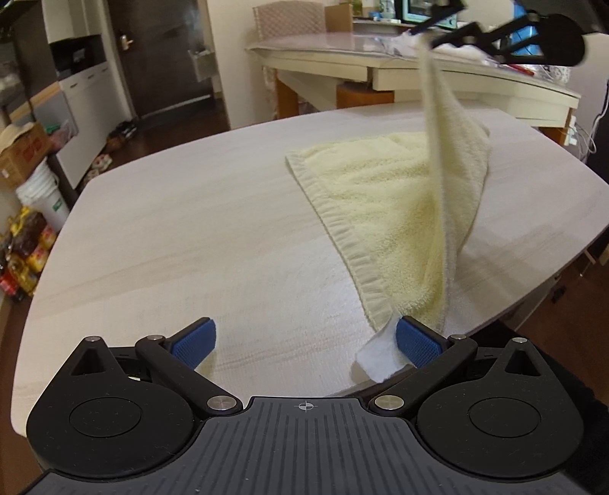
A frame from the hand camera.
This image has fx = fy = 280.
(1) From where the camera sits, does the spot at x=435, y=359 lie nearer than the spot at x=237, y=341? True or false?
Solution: true
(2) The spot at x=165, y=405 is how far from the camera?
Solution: about 0.055 m
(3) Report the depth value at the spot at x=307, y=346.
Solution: about 0.157 m
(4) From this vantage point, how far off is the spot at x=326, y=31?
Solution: about 1.376 m
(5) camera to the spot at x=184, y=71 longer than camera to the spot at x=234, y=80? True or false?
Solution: true
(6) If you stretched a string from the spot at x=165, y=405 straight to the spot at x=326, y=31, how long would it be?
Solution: about 1.935 m
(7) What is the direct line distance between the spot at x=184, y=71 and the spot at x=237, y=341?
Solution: about 3.338 m
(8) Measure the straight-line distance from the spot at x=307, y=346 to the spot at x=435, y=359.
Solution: about 0.089 m
